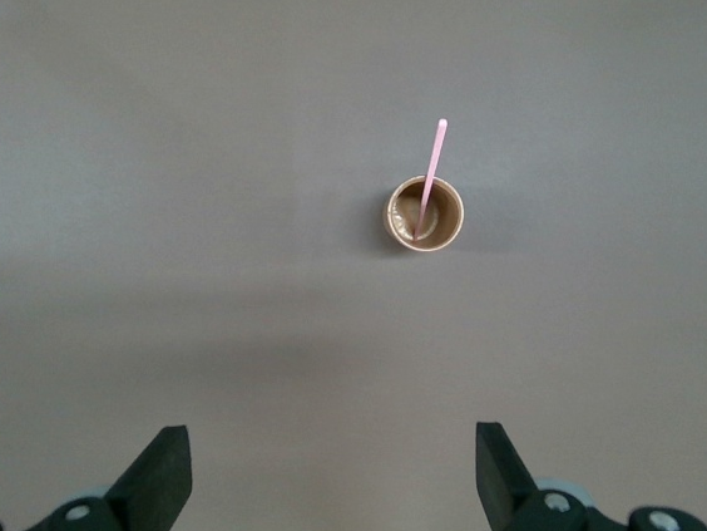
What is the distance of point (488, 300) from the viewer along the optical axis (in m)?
0.647

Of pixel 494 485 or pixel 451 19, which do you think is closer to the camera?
pixel 494 485

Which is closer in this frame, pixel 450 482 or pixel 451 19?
pixel 451 19

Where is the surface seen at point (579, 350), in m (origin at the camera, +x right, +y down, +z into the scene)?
(0.306, 0.115, 0.648)

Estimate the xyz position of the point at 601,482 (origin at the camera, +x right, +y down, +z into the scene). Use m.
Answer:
(0.343, 0.301, 0.664)

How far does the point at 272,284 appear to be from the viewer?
655 millimetres

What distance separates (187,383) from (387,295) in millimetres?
300

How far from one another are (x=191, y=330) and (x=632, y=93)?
663 millimetres

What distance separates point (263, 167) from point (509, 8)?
0.378m

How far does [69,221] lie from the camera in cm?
65.7

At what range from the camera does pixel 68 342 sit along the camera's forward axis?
0.673 metres

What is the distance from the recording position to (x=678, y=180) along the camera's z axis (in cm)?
62.1

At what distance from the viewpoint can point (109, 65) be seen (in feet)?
2.081

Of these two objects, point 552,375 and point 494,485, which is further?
point 552,375

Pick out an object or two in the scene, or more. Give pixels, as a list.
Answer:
- chopstick (434, 166)

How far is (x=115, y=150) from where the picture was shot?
64.5 centimetres

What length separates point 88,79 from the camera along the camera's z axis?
0.637 m
